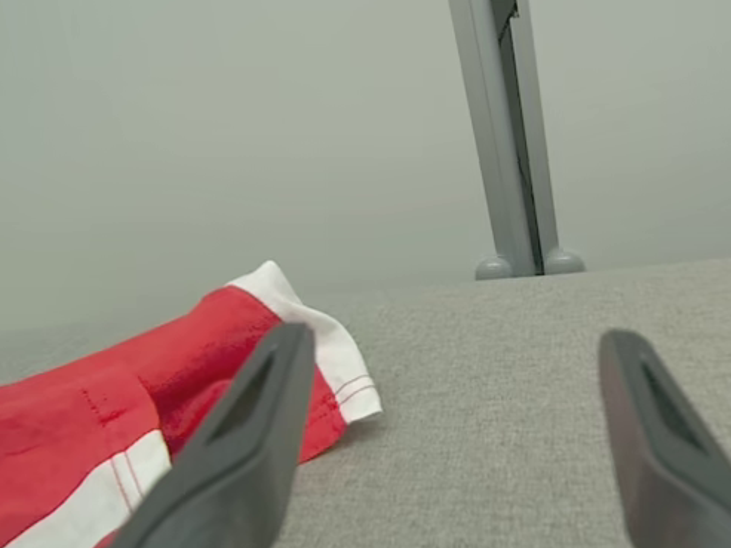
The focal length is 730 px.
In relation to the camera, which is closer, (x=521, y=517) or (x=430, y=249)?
(x=521, y=517)

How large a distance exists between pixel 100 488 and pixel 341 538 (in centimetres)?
8.0

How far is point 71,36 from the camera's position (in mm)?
742

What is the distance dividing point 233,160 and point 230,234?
8.4cm

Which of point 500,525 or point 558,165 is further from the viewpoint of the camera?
point 558,165

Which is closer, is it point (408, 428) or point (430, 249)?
point (408, 428)

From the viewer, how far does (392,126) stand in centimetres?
68.9

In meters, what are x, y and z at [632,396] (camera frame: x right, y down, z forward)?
(0.033, 0.015, 0.087)

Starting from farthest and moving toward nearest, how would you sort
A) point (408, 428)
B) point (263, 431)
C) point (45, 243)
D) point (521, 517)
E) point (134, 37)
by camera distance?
point (45, 243) → point (134, 37) → point (408, 428) → point (521, 517) → point (263, 431)

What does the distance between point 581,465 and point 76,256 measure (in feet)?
2.44

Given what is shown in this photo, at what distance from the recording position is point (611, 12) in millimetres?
585

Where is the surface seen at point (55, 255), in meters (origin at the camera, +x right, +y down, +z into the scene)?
(-0.349, -0.020, 0.877)

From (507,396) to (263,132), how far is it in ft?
1.61

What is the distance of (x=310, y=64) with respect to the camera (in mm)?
684

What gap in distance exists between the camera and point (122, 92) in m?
0.76

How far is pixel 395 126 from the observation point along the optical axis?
0.69 metres

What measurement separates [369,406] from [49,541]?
120 mm

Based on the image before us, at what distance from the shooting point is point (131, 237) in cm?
83.6

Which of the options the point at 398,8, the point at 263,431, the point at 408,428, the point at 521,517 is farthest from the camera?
the point at 398,8

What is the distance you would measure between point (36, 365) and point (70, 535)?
0.26 metres

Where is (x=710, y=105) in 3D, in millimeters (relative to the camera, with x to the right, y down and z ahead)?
(296, -146, 593)

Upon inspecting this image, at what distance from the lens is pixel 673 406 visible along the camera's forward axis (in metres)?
0.09

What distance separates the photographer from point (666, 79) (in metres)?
0.59
